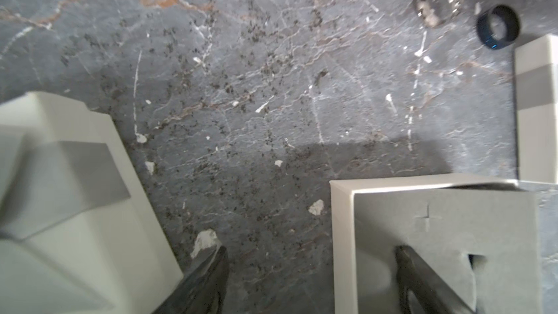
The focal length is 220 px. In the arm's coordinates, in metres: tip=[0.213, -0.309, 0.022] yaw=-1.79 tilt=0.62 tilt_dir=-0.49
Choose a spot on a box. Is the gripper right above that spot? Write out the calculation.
Box: pixel (342, 256)
Going straight down, the gripper lands at: (308, 251)
Gap right in the picture ≈ 0.011 m
Gap up in the picture ≈ 0.005 m, ignoring height (the point only appears below the landing spot because of the viewpoint)
Picture right, in the arm's axes = (cos(yaw), sin(yaw)) = (cos(-1.79), sin(-1.79)) = (-0.217, -0.976)
Picture up, in the arm's axes = (-sin(yaw), cos(yaw)) = (0.976, -0.217)
Move = gap right · picture right + gap up · picture up = 0.011 · (-0.217, -0.976) + 0.005 · (0.976, -0.217) = (0.002, -0.012) m
Target = tip + move = (0.213, -0.309) + (0.002, -0.012) = (0.215, -0.321) m
Distance to move = √(0.002² + (-0.012)²) = 0.012 m
Lined up (within 0.02 m)? 0.012 < 0.02, so yes
